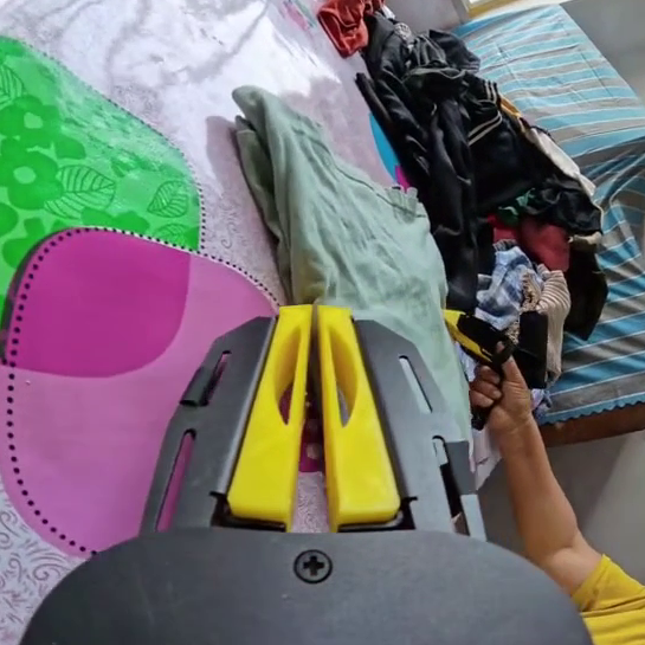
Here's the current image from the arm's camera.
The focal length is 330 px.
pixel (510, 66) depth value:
53.9 in
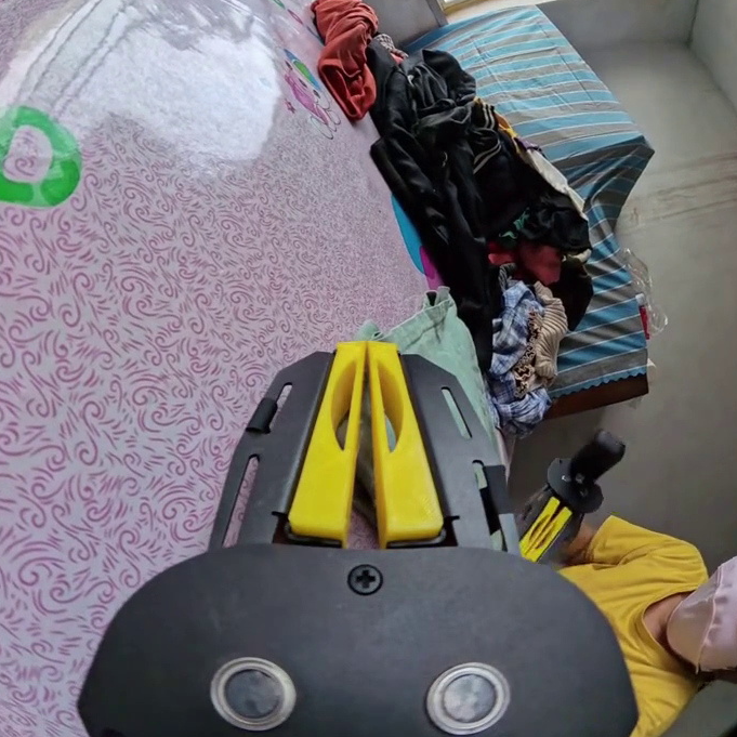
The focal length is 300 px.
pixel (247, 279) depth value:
6.6 in
